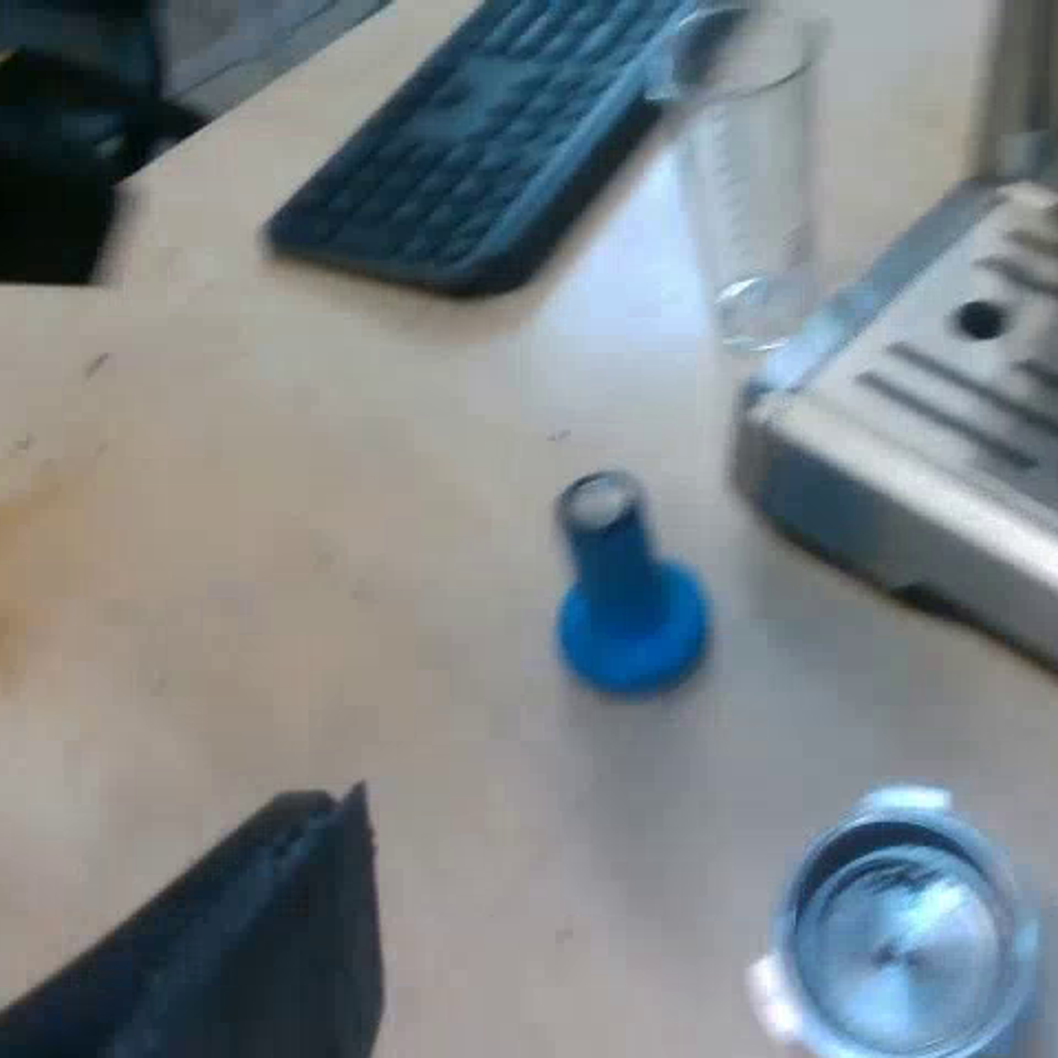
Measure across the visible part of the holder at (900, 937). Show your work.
True size ≈ 5.9 cm
Opposite edges: (779, 921), (1039, 921)
Size in pixels = 1039 − 779 = 260 px
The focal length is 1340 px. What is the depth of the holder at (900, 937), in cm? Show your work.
Distance = focal length × true size / size in pixels = 1340 × 5.9 / 260 = 30.4 cm
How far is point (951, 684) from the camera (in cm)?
42.0
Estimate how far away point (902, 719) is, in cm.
41.5
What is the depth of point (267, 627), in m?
0.473
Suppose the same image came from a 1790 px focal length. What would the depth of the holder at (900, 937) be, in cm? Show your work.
Distance = focal length × true size / size in pixels = 1790 × 5.9 / 260 = 40.6 cm
